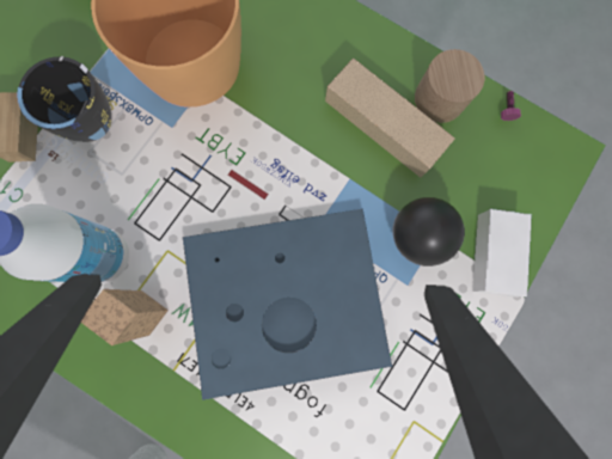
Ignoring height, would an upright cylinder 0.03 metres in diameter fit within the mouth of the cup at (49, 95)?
Yes.
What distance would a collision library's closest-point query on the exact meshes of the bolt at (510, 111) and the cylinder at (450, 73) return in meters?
0.04
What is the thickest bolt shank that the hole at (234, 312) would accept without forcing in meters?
0.02
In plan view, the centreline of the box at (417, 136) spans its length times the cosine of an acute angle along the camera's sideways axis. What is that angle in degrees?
40
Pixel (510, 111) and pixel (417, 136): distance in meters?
0.11
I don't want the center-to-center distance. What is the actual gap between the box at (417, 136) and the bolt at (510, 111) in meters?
0.07
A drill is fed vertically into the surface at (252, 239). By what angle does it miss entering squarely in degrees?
0
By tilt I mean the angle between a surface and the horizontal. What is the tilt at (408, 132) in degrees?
0
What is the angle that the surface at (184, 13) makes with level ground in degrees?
79
